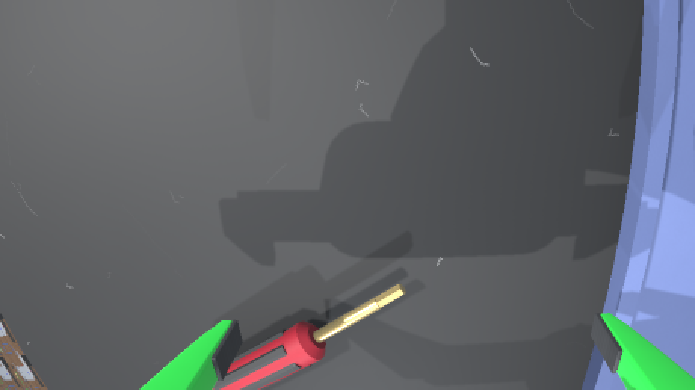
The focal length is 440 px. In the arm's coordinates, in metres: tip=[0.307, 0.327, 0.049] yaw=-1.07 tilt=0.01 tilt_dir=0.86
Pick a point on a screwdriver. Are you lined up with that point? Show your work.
Screwdriver: at (289, 351)
Where the gripper would land: (415, 277)
Offset right in the picture ≈ -0.045 m
Offset up in the picture ≈ -0.022 m
Picture right, in the arm's axes = (cos(yaw), sin(yaw)) = (cos(-1.07), sin(-1.07)) = (0.480, -0.877)
Picture up, in the arm's axes = (-sin(yaw), cos(yaw)) = (0.877, 0.480)
Move = offset right * picture right + offset up * picture up = -0.045 * (0.480, -0.877) + (-0.022) * (0.877, 0.480) = (-0.041, 0.029) m
Target = tip + move = (0.307, 0.327) + (-0.041, 0.029) = (0.266, 0.356) m
Distance to move = sqrt((-0.041)^2 + 0.029^2) = 0.050 m
Lined up (within 0.02 m)? 0.050 >= 0.02, so no
